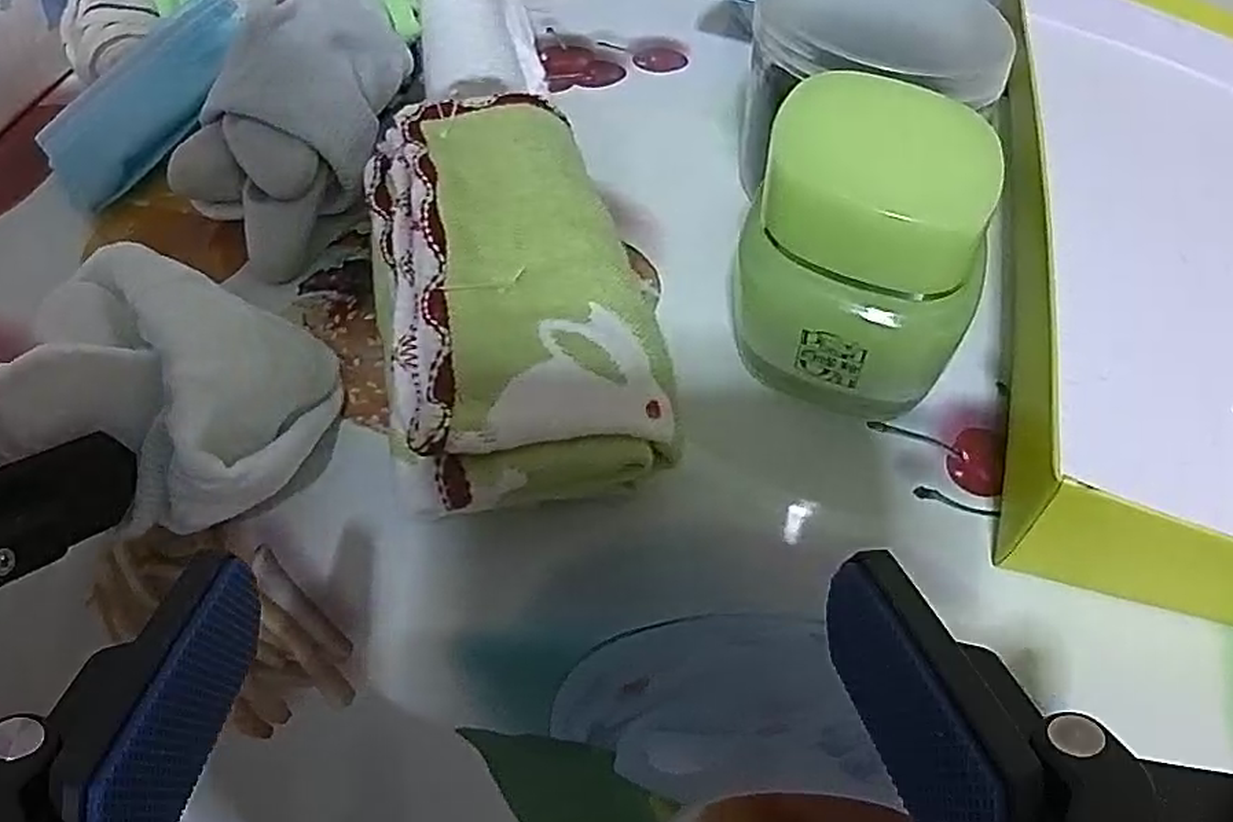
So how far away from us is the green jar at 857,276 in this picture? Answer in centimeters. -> approx. 15.2 centimeters
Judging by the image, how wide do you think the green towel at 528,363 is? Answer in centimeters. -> approx. 5.5 centimeters
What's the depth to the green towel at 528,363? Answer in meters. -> approx. 0.159 meters
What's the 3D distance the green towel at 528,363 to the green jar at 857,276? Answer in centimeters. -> approx. 6.5 centimeters
